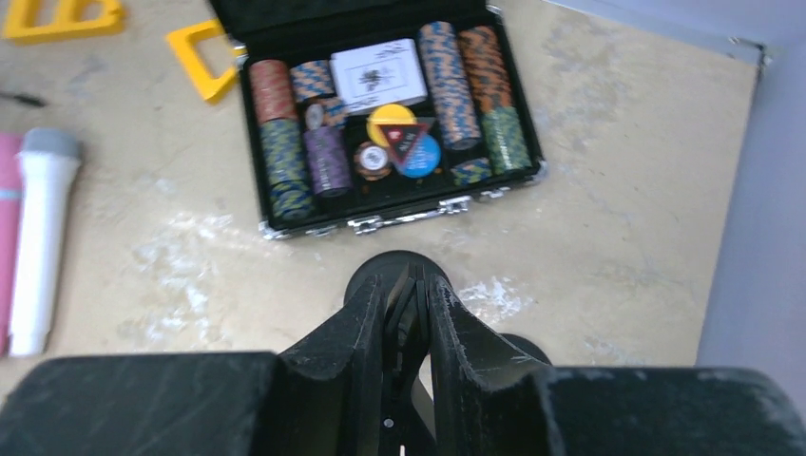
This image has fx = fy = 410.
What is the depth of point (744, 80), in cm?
48.6
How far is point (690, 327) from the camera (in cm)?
44.3
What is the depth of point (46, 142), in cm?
42.1
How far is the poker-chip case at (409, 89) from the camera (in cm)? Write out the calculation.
Real span ≈ 29.6 cm
Endpoints: (246, 126), (515, 66)
Span in the image = √((515 − 246)² + (126 − 66)²) = 276 px
Depth = focal length × real span ÷ span in the image = 410 × 29.6 ÷ 276 = 44.0 cm
